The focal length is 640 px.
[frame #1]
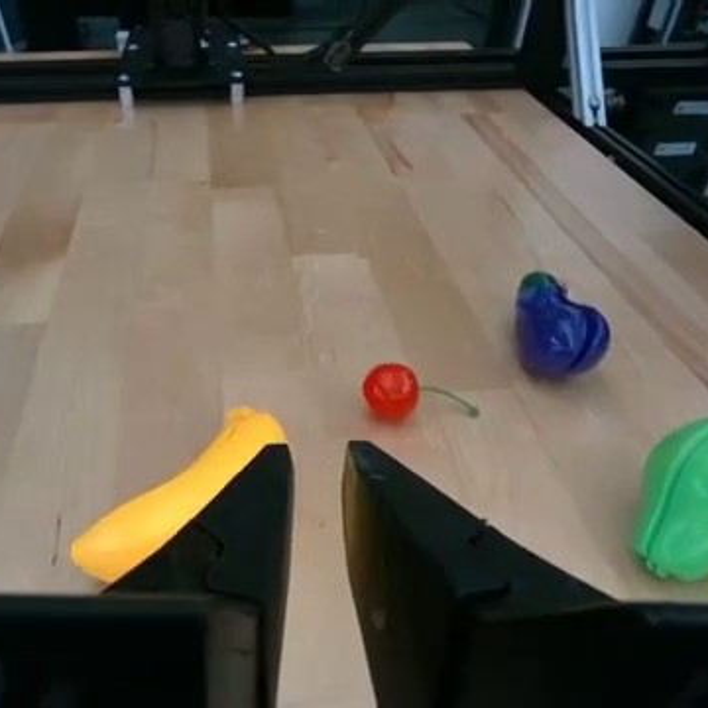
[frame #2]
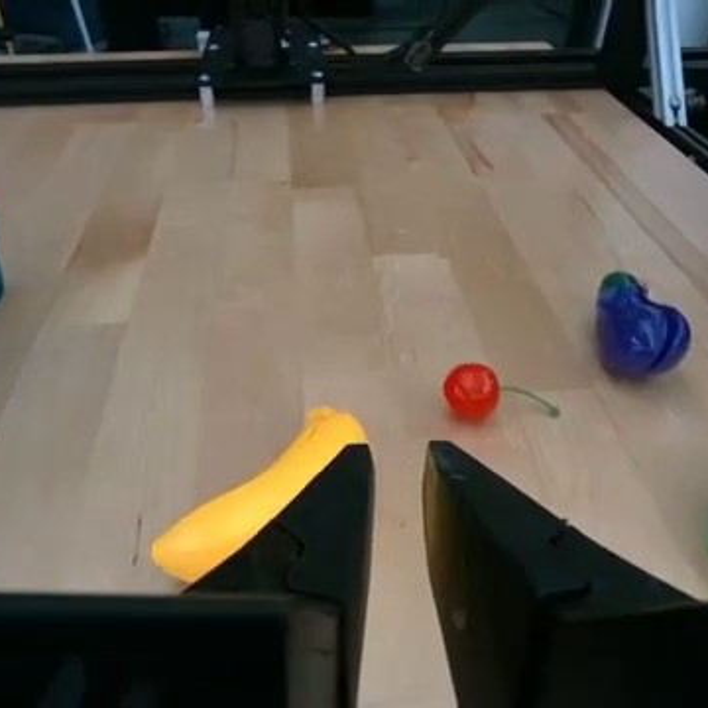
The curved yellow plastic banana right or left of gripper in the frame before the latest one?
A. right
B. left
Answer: B.
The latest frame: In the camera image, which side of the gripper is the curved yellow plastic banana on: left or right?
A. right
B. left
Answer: B.
